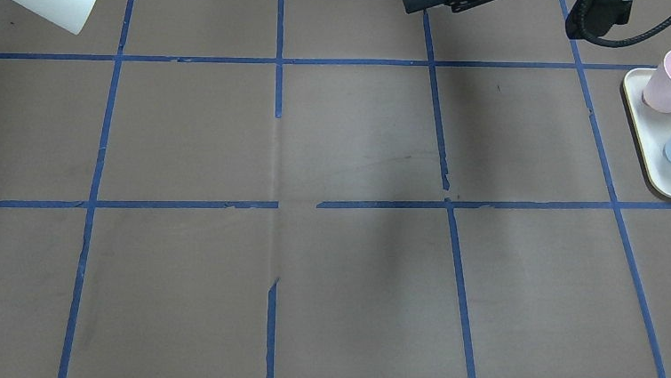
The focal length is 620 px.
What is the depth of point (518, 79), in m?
0.975
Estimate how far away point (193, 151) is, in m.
0.888
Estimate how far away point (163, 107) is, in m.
0.917
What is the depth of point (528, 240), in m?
0.842
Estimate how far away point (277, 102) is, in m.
0.934
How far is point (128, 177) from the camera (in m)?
0.864
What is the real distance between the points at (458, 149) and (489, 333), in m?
0.259
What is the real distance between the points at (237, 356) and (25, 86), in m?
0.512
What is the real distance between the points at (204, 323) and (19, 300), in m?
0.232
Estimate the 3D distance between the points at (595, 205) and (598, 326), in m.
0.166
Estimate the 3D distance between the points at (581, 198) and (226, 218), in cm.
49.8
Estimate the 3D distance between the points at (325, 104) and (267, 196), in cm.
16.9
